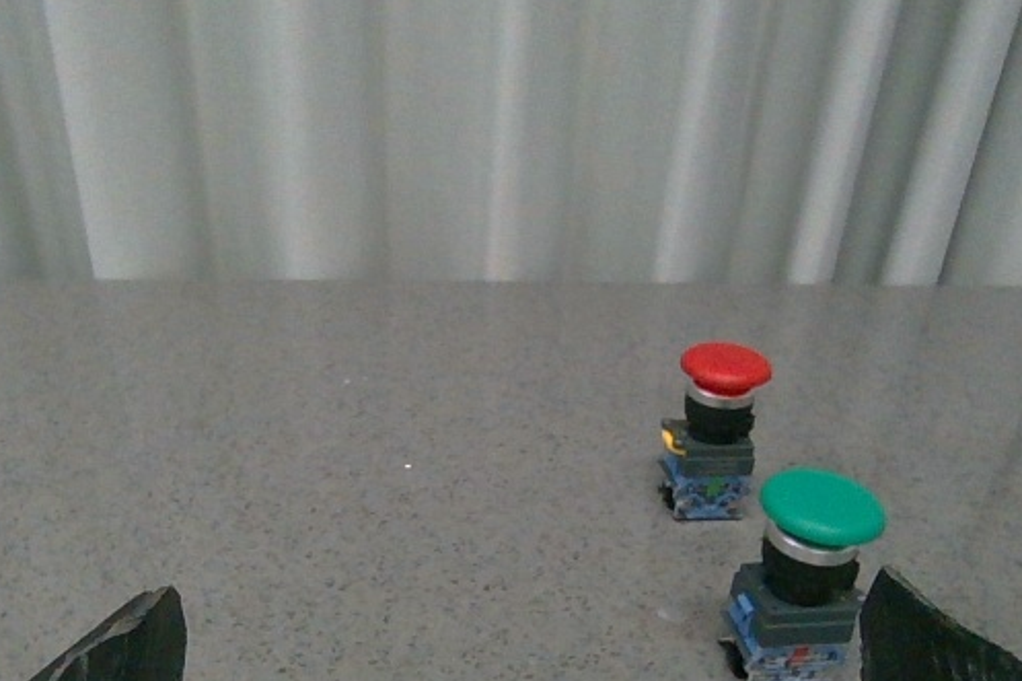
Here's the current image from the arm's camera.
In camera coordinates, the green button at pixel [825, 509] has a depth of 26 cm.
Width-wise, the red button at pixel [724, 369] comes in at 4 cm.
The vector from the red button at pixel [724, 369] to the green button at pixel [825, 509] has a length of 10 cm.
